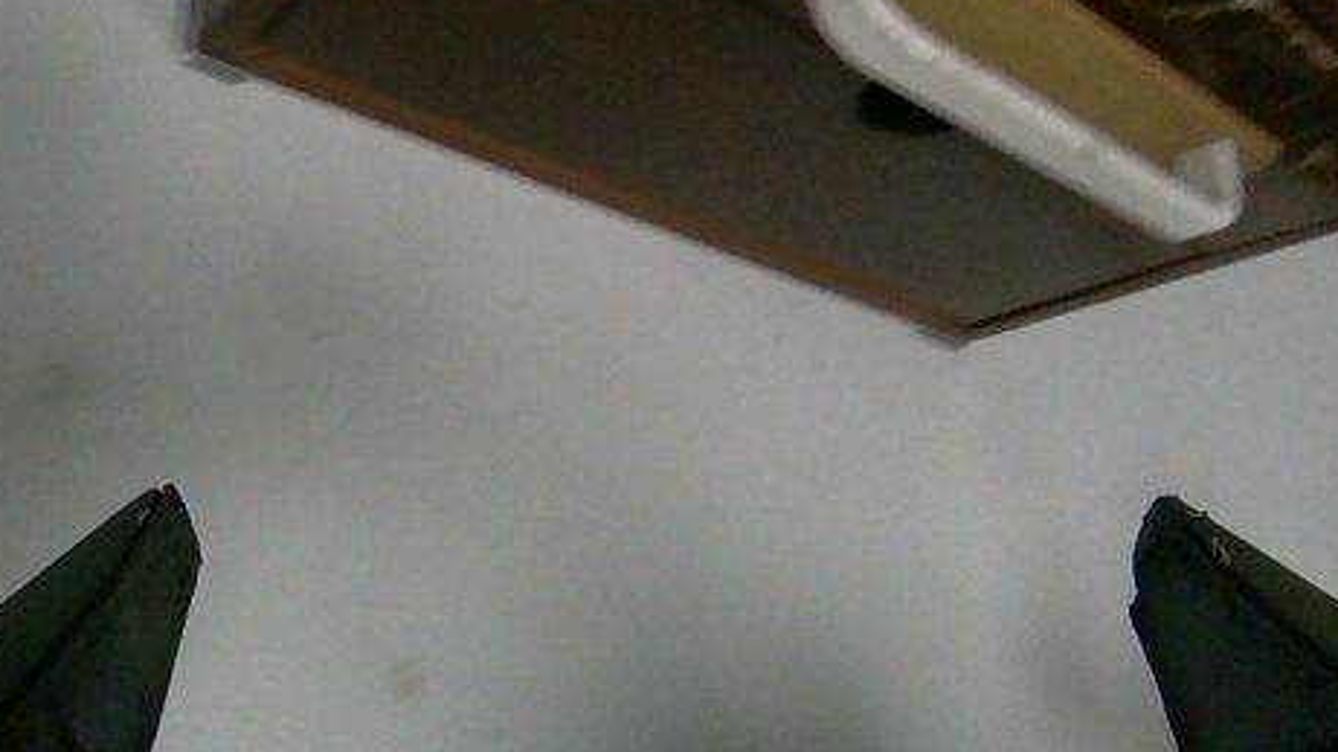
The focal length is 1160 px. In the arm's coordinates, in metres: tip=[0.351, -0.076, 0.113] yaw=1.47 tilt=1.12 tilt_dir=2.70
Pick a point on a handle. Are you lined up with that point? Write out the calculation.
Handle: at (1185, 201)
Spot straight below the gripper: (10, 717)
Error right in the picture: about 0.231 m
Error up in the picture: about 0.134 m
Picture right, in the arm's axes = (cos(yaw), sin(yaw)) = (cos(1.47), sin(1.47)) = (0.101, 0.995)
Picture up, in the arm's axes = (-sin(yaw), cos(yaw)) = (-0.995, 0.101)
Move = error right * picture right + error up * picture up = 0.231 * (0.101, 0.995) + 0.134 * (-0.995, 0.101) = (-0.110, 0.243) m
Goal = tip + move = (0.351, -0.076) + (-0.110, 0.243) = (0.241, 0.167) m
Distance to move = sqrt((-0.110)^2 + 0.243^2) = 0.267 m
Lined up (within 0.02 m)? 0.267 >= 0.02, so no
